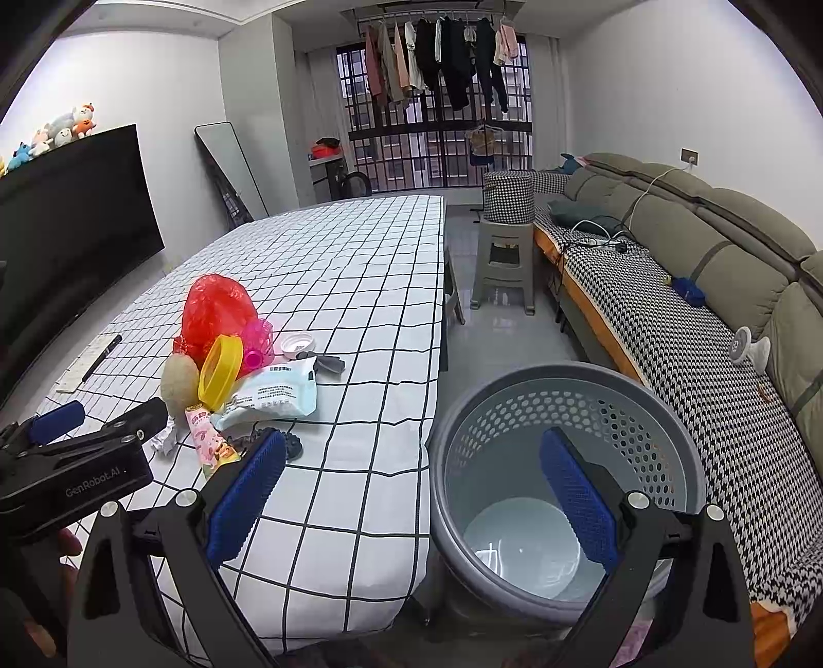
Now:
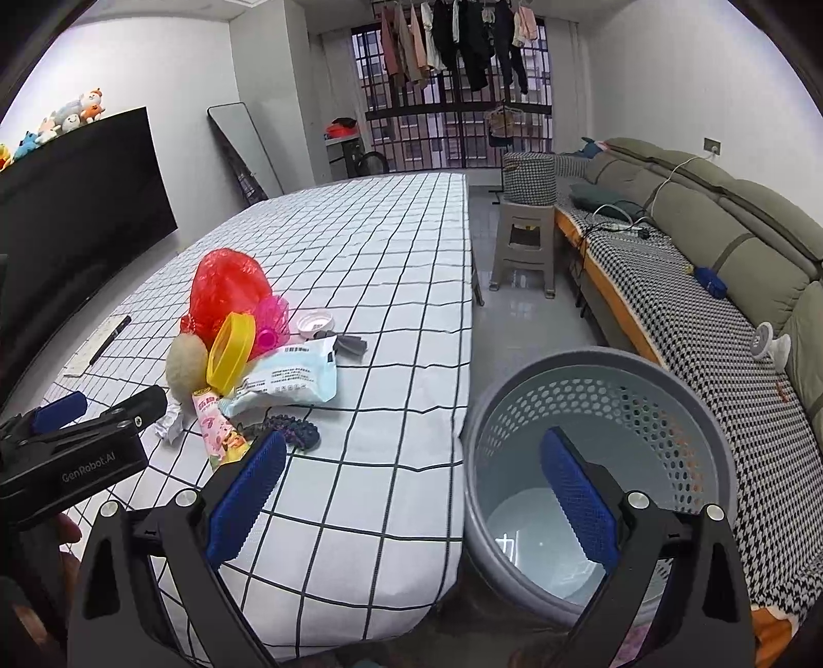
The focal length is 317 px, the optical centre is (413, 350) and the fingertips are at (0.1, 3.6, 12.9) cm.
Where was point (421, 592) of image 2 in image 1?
[395, 584]
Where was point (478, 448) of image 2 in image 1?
[447, 457]
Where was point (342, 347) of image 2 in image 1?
[322, 367]
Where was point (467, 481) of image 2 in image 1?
[435, 485]
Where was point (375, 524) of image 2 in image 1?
[352, 523]
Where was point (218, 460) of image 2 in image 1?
[211, 468]
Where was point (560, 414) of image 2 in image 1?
[531, 425]
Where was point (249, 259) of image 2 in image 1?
[236, 284]
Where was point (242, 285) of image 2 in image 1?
[230, 309]
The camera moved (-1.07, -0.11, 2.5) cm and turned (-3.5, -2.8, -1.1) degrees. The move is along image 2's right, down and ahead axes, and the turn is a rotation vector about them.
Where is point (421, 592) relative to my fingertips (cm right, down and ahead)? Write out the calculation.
Match in image 1: (395, 584)
Lens distortion: too large to triangulate
Estimated depth: about 13.5 cm
Right of the camera: about 0.5 cm
Down from the camera: about 13.2 cm
From the fingertips = (right, down, depth) - fingertips = (0.5, 13.2, 13.5) - (0.1, 3.6, 12.9) = (0.4, 9.6, 0.6) cm
Would the fingertips close on that exact spot? no
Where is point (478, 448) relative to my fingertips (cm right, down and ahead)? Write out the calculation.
Match in image 1: (447, 457)
Lens distortion: too large to triangulate
Estimated depth: about 23.2 cm
Right of the camera: about 5.0 cm
Down from the camera: about 7.6 cm
From the fingertips = (right, down, depth) - fingertips = (5.0, 7.6, 23.2) - (0.1, 3.6, 12.9) = (4.9, 4.0, 10.3) cm
Would the fingertips close on that exact spot? no
